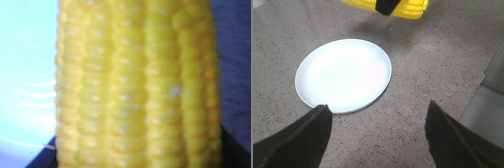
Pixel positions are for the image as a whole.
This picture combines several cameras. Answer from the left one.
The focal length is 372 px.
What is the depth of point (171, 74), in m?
0.085
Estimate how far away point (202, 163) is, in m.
0.090
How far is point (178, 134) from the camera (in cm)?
8.5
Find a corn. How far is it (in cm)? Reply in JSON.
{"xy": [136, 74], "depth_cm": 8.4}
